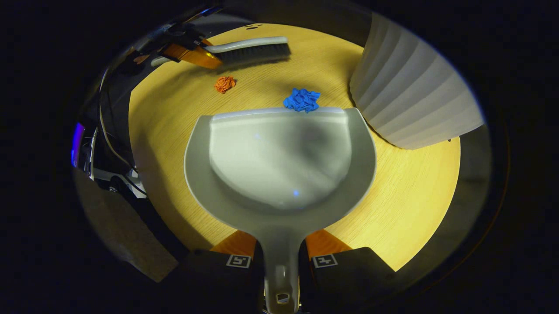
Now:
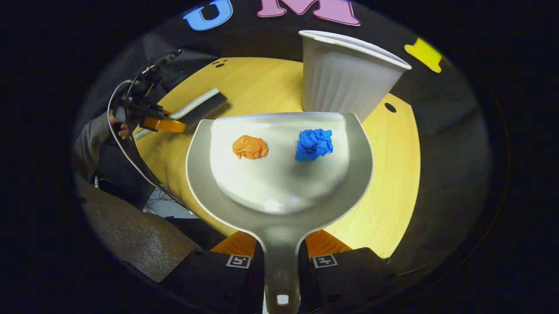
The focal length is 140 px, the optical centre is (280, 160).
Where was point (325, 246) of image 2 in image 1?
on the gripper
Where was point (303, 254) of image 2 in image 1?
on the gripper
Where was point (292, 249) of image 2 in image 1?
on the gripper
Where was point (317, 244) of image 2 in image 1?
on the gripper
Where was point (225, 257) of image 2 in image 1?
on the gripper
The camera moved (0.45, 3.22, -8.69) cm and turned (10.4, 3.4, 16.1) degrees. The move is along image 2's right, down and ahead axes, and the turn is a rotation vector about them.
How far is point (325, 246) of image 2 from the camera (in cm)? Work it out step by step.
Same point in image 1: it moves with the camera, so can't triangulate
Estimated depth ≈ 8.3 cm
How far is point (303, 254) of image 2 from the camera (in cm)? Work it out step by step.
Same point in image 1: it moves with the camera, so can't triangulate
Estimated depth ≈ 7.7 cm
